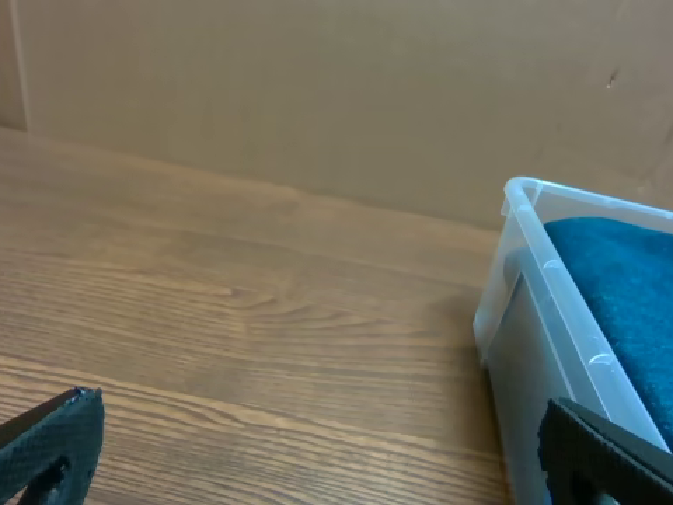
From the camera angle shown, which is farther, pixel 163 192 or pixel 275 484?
pixel 163 192

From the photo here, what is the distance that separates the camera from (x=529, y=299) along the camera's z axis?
0.279 meters

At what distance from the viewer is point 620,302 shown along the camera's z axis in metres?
0.266

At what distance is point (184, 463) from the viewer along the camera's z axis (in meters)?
0.255

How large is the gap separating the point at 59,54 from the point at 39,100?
0.073 metres

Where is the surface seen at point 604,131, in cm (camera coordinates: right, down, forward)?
(33.1, -15.0, 57.1)

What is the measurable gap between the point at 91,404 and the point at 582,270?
29.0 cm

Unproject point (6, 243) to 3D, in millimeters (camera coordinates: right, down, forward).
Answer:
(-294, -8, 391)

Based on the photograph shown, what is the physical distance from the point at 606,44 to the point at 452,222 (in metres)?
0.268

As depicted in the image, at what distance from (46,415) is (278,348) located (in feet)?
0.919

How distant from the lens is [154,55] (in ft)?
1.822

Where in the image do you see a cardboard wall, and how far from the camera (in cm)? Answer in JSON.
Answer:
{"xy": [289, 84], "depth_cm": 56.4}

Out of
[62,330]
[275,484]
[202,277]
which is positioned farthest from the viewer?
[202,277]

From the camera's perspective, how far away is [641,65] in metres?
0.534

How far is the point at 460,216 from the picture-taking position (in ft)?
2.086

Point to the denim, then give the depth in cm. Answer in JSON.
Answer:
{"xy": [669, 309], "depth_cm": 26.6}

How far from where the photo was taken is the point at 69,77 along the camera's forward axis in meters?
0.575

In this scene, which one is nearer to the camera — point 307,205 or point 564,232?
point 564,232

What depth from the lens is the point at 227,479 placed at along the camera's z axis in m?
0.253
